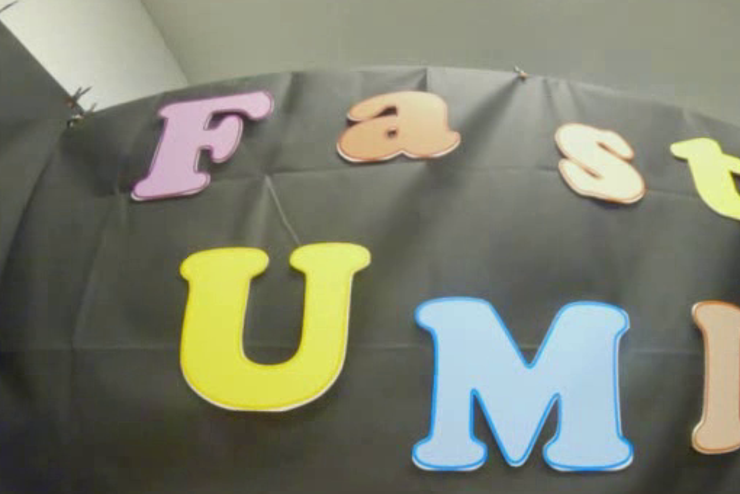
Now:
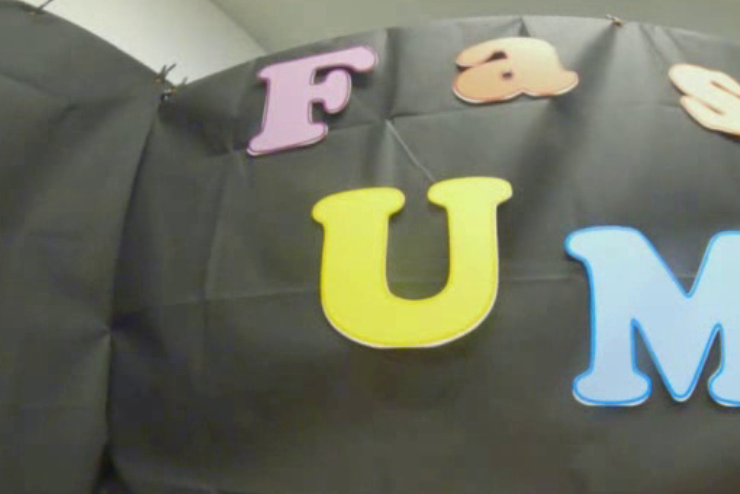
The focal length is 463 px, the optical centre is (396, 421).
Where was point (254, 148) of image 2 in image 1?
[138, 193]
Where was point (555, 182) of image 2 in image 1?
[416, 249]
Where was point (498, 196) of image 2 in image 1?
[356, 264]
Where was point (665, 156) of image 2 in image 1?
[530, 223]
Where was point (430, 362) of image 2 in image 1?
[280, 423]
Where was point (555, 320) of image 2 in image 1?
[400, 387]
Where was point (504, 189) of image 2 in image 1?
[363, 257]
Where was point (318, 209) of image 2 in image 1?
[186, 266]
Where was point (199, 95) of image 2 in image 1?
[100, 127]
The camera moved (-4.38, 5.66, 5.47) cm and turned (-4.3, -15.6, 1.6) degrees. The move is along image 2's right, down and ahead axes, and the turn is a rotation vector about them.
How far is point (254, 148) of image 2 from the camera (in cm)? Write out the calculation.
In image 1: (138, 193)
Lens distortion: too large to triangulate
Estimated depth ~ 81.5 cm
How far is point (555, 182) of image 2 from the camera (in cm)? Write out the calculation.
In image 1: (416, 249)
Lens distortion: too large to triangulate
Estimated depth ~ 67.2 cm
